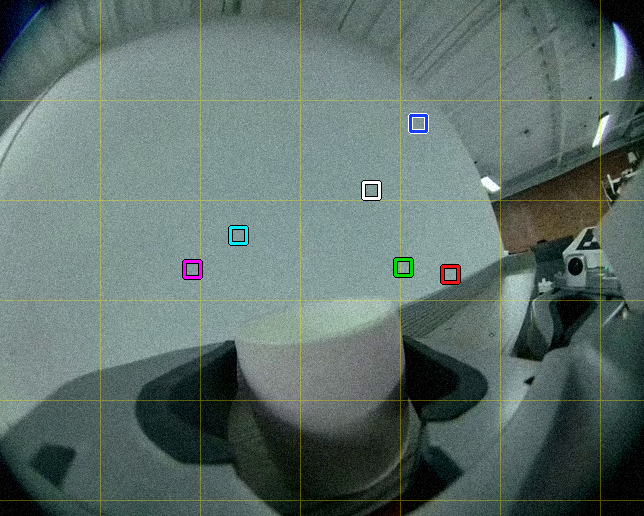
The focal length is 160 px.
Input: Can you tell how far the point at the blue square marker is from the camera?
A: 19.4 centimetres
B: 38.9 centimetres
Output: B
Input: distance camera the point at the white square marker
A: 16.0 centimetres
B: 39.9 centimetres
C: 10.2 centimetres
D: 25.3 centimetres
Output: D
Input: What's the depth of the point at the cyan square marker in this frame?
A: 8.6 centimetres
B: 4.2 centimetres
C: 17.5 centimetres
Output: C
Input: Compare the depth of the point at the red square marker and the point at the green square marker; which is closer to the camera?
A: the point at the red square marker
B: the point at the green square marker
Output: B
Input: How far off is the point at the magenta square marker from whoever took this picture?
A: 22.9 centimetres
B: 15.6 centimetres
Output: B
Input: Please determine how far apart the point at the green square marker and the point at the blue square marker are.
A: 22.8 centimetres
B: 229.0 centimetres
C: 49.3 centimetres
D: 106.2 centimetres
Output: C
